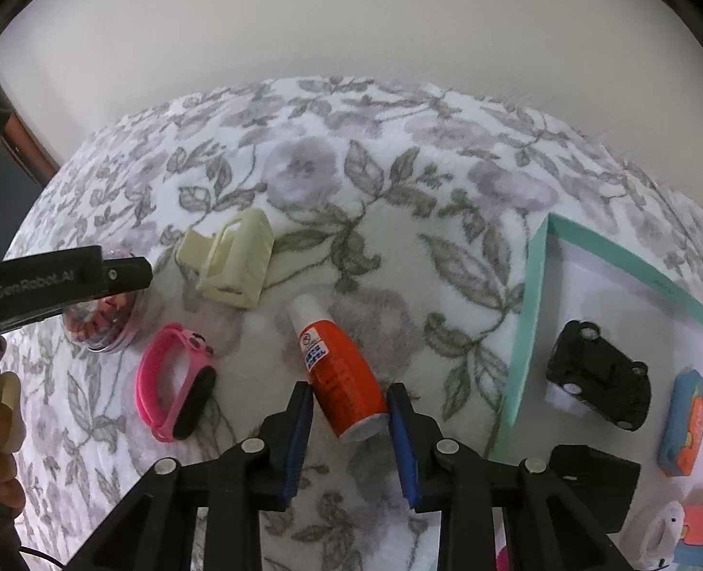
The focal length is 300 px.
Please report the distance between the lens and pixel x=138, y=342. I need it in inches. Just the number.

6.3

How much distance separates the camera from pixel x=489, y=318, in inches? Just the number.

5.7

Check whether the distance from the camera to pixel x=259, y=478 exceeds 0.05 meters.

Yes.

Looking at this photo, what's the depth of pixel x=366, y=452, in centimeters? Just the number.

12.1

